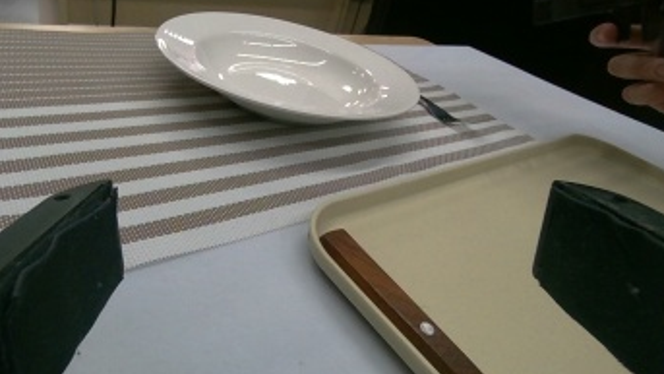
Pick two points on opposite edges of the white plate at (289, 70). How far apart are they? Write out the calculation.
Actual span: about 19.8 cm
Opposite edges: (160, 29), (404, 110)
Span in pixels = sqrt((404 - 160)^2 + (110 - 29)^2) = 257 px
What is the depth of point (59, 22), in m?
1.393
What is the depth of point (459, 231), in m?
0.248
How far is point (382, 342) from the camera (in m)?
0.174
